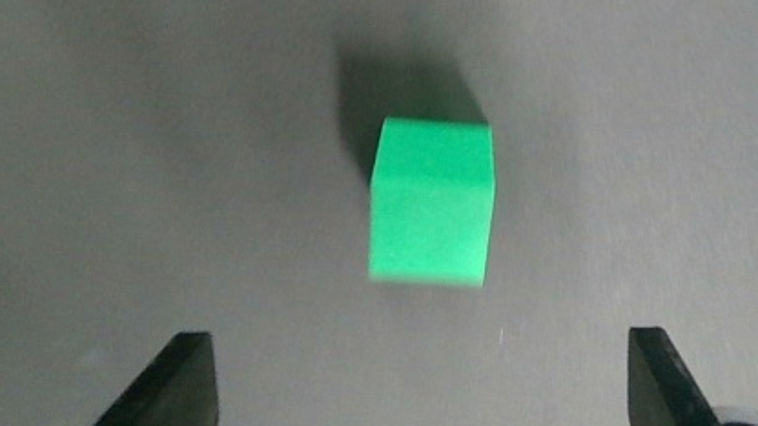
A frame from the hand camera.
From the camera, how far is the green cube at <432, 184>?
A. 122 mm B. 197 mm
B
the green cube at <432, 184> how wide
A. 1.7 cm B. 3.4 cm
B
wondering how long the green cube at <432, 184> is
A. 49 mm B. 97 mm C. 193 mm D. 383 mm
A
